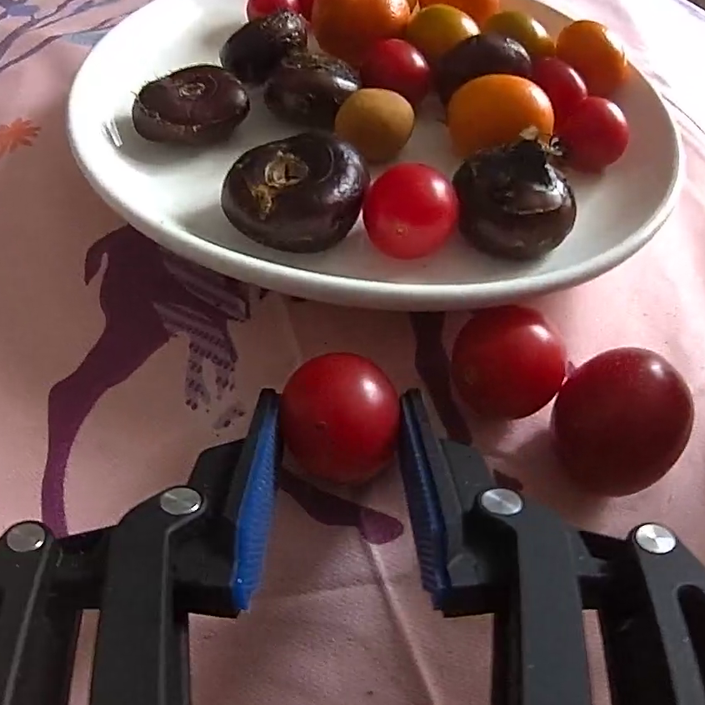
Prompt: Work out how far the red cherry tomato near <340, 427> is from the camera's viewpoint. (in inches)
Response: 4.1

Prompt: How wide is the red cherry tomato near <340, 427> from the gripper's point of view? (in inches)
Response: 1.0

